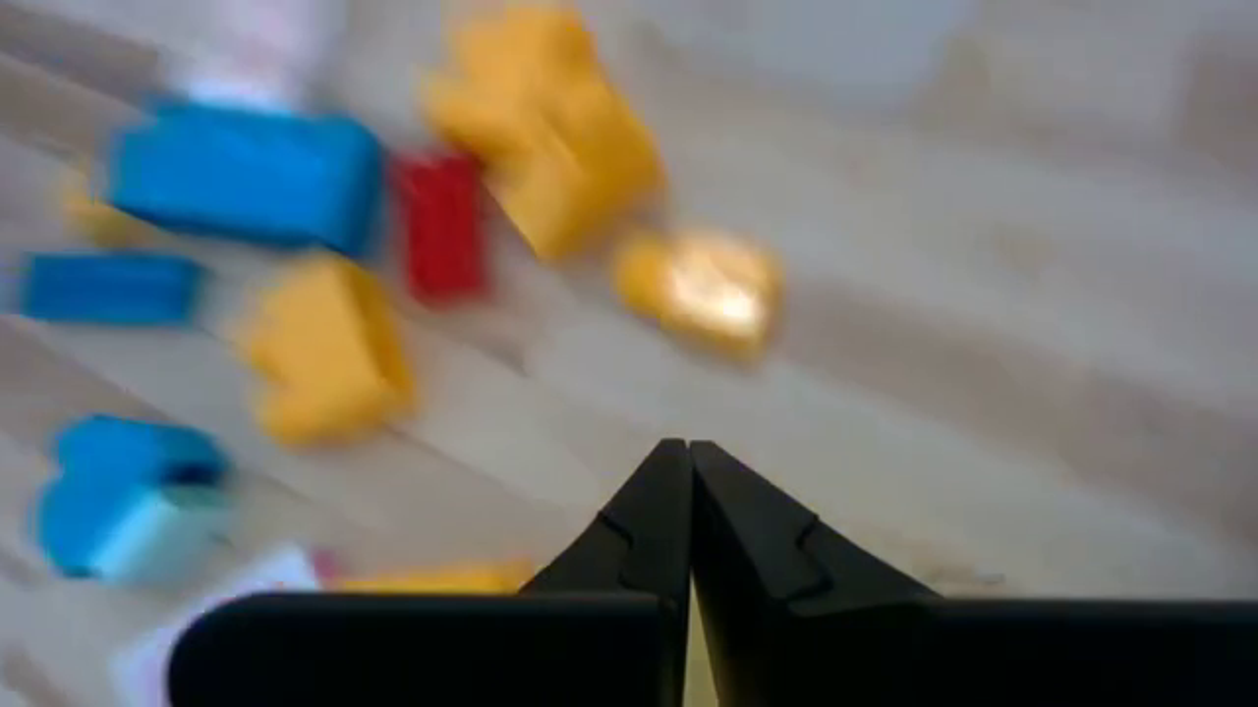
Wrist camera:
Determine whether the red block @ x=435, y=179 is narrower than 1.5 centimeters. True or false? false
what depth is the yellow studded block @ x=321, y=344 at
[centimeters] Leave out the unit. 25.1
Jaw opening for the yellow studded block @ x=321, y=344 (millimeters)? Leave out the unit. 55
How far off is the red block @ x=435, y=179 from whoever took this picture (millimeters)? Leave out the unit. 272
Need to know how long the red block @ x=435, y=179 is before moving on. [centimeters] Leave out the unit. 6.3
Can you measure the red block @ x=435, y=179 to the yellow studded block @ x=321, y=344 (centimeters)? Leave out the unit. 8.3
